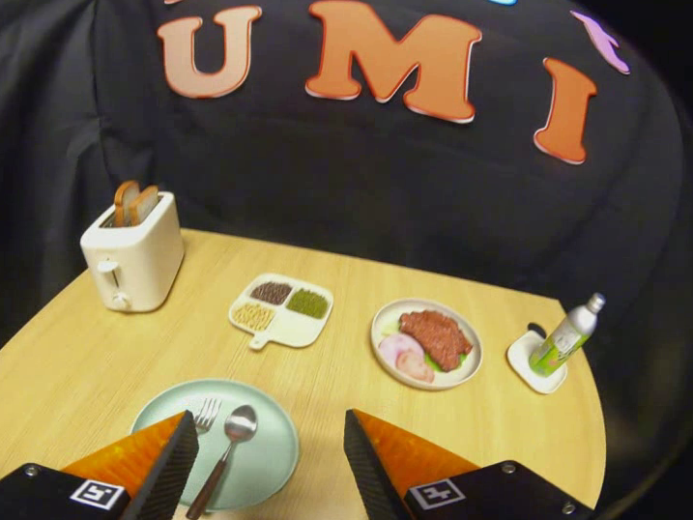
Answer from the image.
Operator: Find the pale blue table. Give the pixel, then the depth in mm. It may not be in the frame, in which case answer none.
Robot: none
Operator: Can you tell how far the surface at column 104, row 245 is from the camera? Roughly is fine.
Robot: Approximately 368 millimetres
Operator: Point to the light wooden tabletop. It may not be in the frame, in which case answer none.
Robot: column 315, row 265
